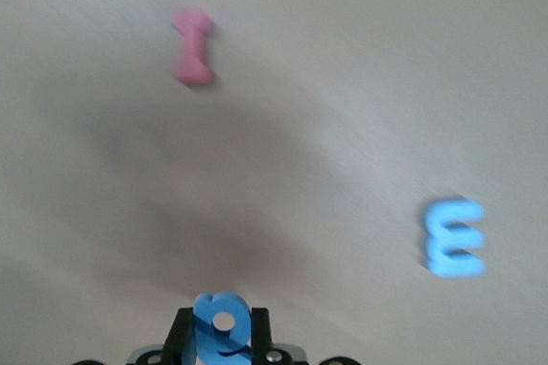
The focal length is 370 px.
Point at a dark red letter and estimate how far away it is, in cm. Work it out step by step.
Position in the image: (193, 45)
Edges: (193, 8), (193, 86)
Size in pixels = 86 - 8 = 78 px
True size ≈ 3.6 cm
Distance = focal length × true size / size in pixels = 370 × 3.6 / 78 = 17.1 cm
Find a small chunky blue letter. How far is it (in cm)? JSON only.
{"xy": [220, 332], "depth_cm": 15.1}
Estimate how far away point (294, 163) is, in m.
0.180
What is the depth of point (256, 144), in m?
0.180
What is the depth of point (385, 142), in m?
0.175
